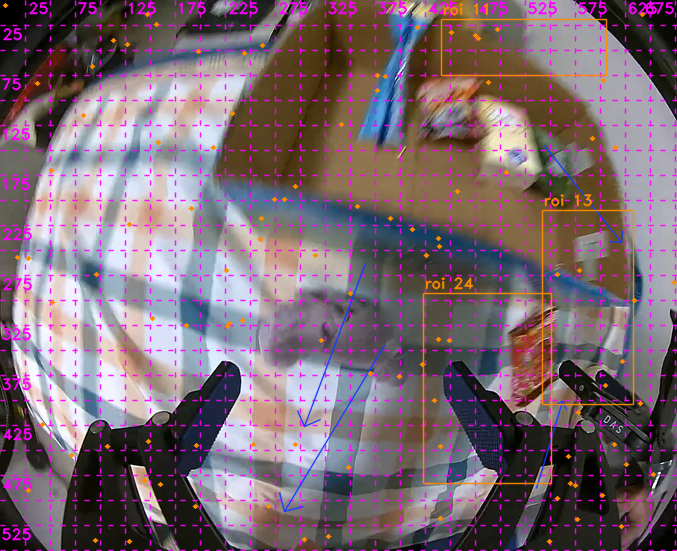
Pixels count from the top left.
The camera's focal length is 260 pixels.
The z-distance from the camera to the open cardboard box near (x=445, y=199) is 8.9 inches.
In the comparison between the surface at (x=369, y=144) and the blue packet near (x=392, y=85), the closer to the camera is the blue packet near (x=392, y=85).
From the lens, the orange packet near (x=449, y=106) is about 7.8 inches away.
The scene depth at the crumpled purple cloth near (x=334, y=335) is 7.0 inches.
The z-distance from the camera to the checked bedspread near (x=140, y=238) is 7.8 inches.
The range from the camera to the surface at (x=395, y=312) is 8.6 inches.
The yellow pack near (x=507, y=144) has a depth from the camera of 7.5 inches.
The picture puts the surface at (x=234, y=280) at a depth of 8.1 inches.
